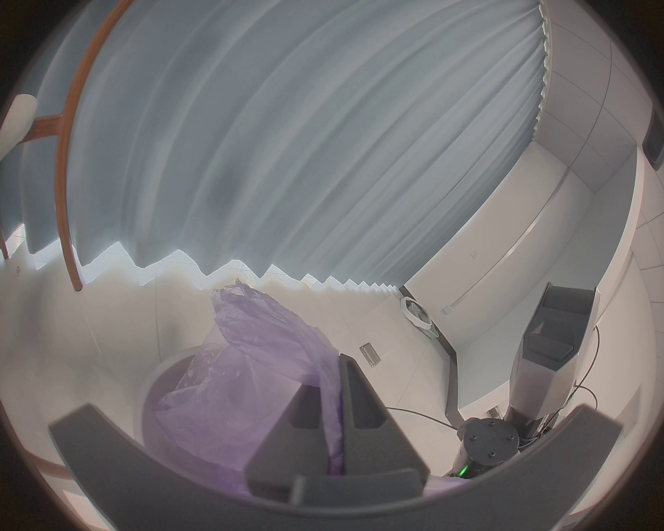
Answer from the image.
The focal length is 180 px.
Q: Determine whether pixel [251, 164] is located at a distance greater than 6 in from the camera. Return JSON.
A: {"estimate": true}
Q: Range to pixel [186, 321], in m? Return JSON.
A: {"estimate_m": 0.385}
